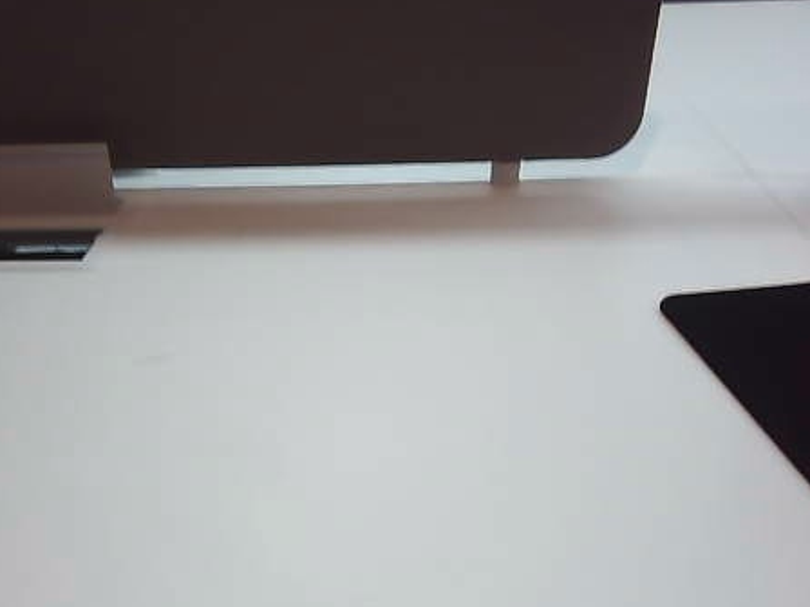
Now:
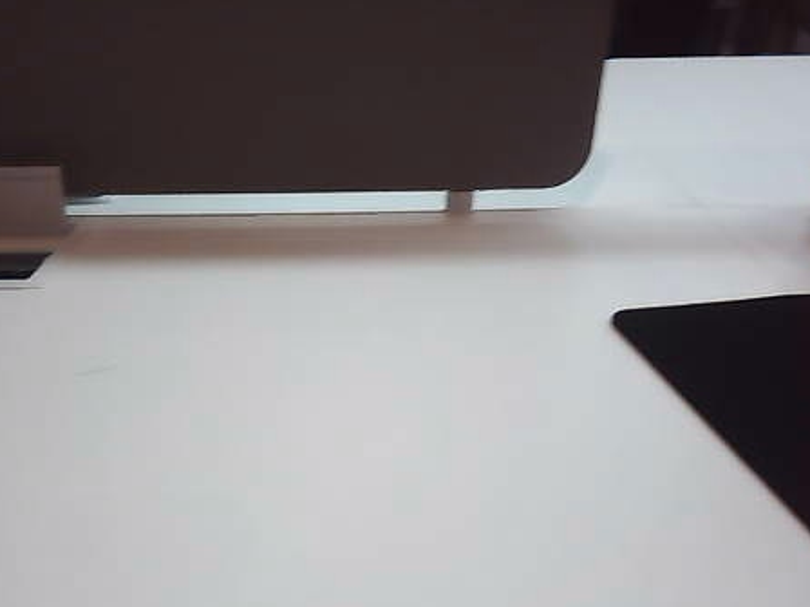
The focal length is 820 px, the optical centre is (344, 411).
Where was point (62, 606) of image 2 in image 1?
[123, 599]
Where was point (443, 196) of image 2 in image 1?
[488, 166]
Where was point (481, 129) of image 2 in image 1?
[529, 100]
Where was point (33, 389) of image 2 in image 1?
[89, 377]
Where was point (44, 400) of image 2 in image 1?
[99, 388]
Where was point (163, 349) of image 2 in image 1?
[211, 335]
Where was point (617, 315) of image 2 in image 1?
[665, 300]
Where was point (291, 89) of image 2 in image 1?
[336, 62]
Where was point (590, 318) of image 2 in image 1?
[636, 302]
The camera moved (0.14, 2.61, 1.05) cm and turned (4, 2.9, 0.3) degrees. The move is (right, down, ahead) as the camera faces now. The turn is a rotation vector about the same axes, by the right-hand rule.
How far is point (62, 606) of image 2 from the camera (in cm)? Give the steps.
Same point in image 1: (123, 599)
Lens distortion: small
Corrected for the turn = (123, 599) rotated by (-4, -2.9, -0.3) degrees = (74, 665)
Parallax in y = 665 − 606 = 59 px
Pixels from centre = 665 − 411 = 254 px
Depth = (focal length × move down − pixels from centre × move ahead) ÷ parallax = (820 × 2.61 − 254 × 1.05) ÷ 59 = (2140.2 − 266.7) ÷ 59 = 1873.5 ÷ 59 = 31.8 cm
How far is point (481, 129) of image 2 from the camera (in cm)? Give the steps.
Same point in image 1: (529, 100)
Lens distortion: small
Corrected for the turn = (529, 100) rotated by (-4, -2.9, -0.3) degrees = (481, 166)
Parallax in y = 166 − 129 = 37 px
Pixels from centre = 166 − 411 = -245 px
Depth = (focal length × move down − pixels from centre × move ahead) ÷ parallax = (820 × 2.61 − (-245) × 1.05) ÷ 37 = (2140.2 − (-257.25)) ÷ 37 = 2397.45 ÷ 37 = 64.8 cm
